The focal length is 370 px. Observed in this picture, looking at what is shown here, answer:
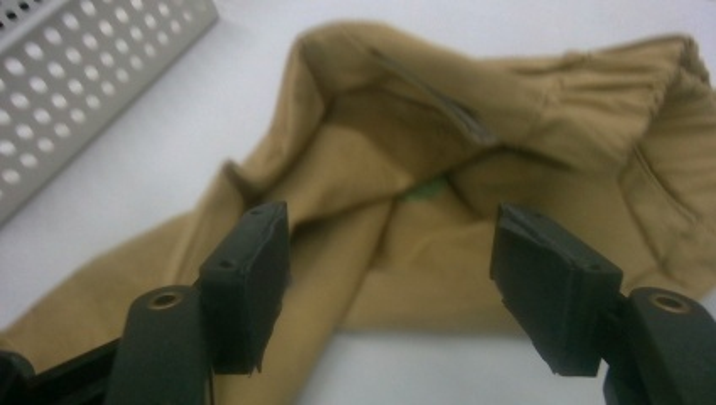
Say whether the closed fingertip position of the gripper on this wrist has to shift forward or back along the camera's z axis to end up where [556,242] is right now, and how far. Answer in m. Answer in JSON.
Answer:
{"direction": "back", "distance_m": 0.036}

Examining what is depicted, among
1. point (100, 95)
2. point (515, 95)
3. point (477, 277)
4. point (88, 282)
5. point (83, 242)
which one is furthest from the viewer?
point (100, 95)

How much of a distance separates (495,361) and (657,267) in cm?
8.5

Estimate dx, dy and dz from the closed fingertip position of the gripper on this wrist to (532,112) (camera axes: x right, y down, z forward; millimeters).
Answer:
(62, -43, 36)

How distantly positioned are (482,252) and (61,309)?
0.241 m

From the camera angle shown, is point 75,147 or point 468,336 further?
point 75,147

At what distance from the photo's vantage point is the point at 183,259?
0.182m

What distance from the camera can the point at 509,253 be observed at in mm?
90

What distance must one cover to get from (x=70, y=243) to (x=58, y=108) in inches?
3.82

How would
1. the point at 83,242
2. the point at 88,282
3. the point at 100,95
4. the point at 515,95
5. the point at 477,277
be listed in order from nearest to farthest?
the point at 515,95 < the point at 477,277 < the point at 88,282 < the point at 83,242 < the point at 100,95

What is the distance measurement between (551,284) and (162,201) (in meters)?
0.247

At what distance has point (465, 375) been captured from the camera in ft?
0.564

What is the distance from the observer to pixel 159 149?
0.895 feet

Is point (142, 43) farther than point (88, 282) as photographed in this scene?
Yes

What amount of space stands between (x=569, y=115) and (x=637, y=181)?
6.1 centimetres

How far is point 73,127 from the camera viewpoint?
27.2 centimetres

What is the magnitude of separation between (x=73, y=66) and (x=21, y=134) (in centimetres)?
5.8

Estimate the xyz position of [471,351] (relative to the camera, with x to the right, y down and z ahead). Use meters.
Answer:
(0.055, 0.072, 0.176)

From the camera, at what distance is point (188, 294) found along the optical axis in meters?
0.067

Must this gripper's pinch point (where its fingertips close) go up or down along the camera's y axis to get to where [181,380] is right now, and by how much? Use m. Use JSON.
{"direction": "down", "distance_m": 0.018}

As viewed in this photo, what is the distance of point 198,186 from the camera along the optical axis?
0.251 metres

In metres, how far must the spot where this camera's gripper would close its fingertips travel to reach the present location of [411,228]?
0.089

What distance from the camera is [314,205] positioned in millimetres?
186

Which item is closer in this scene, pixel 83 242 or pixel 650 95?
pixel 650 95

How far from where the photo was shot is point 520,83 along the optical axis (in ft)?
0.480

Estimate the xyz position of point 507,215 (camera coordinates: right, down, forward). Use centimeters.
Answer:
(3.8, 0.3, 9.3)

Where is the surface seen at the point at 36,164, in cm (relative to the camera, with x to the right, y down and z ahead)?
(-23.2, -2.7, 26.4)
